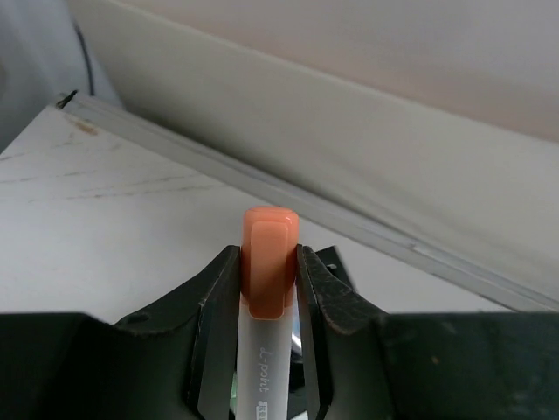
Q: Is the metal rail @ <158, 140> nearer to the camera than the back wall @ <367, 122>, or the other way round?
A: the back wall
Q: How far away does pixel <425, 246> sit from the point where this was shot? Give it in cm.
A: approximately 50.5 centimeters
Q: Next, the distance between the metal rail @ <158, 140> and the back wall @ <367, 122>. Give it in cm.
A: approximately 27.6 centimeters
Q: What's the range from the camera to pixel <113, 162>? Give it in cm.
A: approximately 42.1 centimeters
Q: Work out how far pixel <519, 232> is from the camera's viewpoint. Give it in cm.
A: approximately 40.7 centimeters
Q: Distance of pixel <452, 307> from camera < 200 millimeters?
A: no
